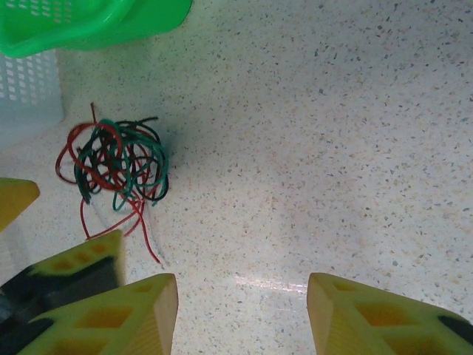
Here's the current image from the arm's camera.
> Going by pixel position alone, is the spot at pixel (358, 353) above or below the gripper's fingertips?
In the photo, the spot at pixel (358, 353) is below the gripper's fingertips.
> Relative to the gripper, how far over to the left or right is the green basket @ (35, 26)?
Something like 251 millimeters to the left.
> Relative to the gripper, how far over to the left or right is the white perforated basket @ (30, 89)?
Something like 281 millimeters to the left.
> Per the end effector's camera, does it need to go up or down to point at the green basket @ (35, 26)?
It has to go up to point at the green basket @ (35, 26).
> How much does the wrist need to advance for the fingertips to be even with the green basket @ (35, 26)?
About 329 millimeters.
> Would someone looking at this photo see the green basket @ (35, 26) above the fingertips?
Yes.
